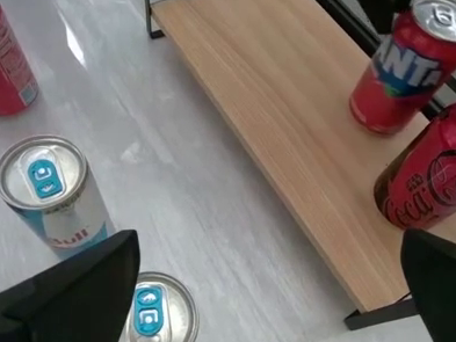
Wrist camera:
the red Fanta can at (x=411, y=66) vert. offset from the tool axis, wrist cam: 4.2cm up.
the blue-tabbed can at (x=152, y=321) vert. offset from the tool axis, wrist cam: 8.3cm down.
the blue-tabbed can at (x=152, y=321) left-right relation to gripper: Left.
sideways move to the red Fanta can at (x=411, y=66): 13.6cm to the right.
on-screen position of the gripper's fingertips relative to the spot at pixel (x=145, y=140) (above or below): Below.
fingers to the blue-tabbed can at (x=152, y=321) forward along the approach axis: 6.7cm.
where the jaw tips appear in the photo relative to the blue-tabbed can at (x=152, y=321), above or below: Above.
